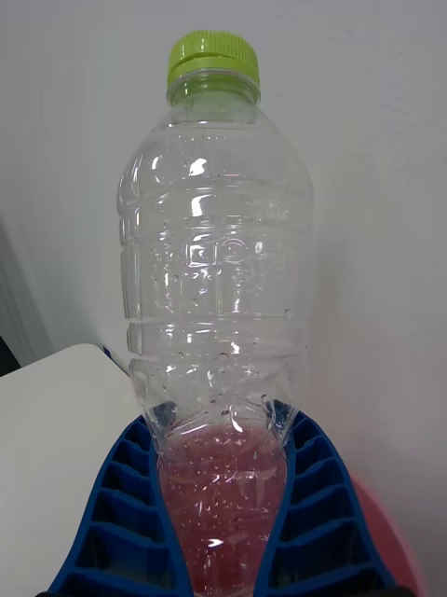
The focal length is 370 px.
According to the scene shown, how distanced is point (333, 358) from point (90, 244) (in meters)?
0.425

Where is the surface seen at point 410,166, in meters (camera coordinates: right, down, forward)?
(0.100, -0.071, 0.190)

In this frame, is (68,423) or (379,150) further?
(68,423)

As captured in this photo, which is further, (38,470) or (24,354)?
(24,354)

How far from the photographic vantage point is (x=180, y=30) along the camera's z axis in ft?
0.908

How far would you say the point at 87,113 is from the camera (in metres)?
0.429

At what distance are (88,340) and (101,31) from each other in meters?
0.556

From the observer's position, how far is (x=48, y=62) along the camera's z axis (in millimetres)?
457

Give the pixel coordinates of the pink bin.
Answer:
(383, 533)

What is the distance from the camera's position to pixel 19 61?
52.5 cm

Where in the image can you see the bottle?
(219, 280)

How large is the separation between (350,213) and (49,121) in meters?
0.481

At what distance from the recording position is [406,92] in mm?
180

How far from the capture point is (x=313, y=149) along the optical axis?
0.229 m

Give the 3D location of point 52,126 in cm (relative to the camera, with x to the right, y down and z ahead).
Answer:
(-23.8, -25.0, 51.8)

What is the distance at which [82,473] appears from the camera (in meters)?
0.455

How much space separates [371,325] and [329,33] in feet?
0.569

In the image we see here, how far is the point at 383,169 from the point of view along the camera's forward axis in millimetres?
202

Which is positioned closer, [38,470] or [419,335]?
[419,335]
